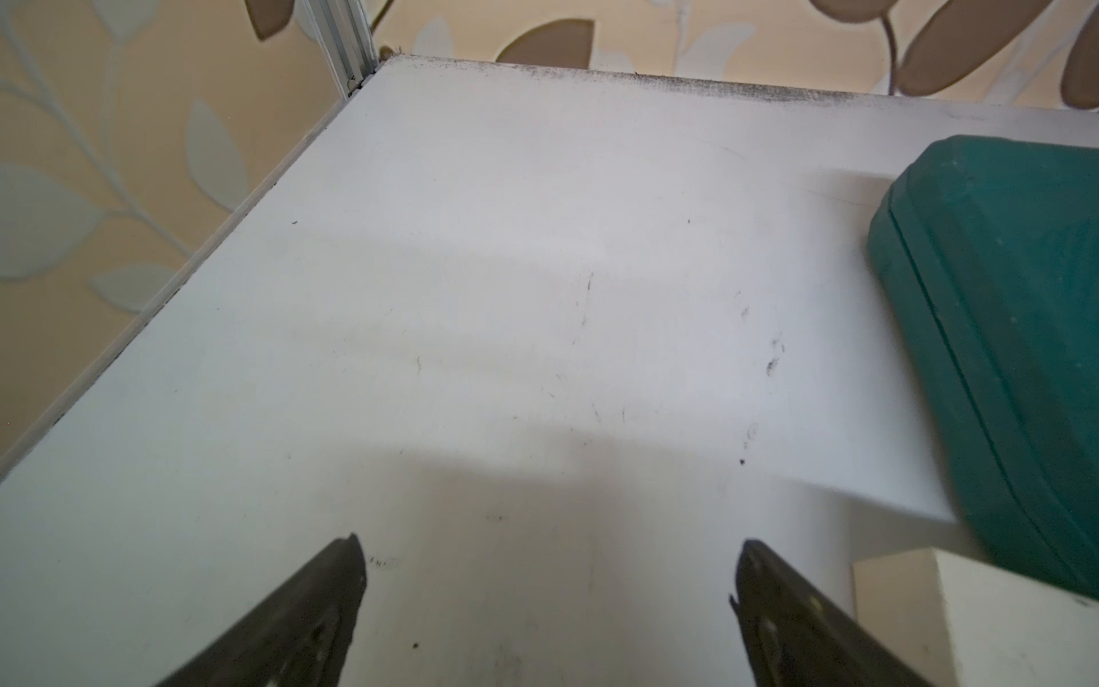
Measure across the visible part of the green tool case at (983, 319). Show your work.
Actual span ≈ 16.6 cm
Opposite edges: (983, 138), (983, 542)
Span in the image = 542 - 138 = 404 px
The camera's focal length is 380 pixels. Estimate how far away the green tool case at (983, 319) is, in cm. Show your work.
Depth = focal length * actual span / span in the image = 380 * 16.6 / 404 = 15.6 cm
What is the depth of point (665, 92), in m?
0.324
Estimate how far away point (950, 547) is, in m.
0.137
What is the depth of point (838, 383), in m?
0.172
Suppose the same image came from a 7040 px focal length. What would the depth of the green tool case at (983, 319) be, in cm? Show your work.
Depth = focal length * actual span / span in the image = 7040 * 16.6 / 404 = 289.3 cm
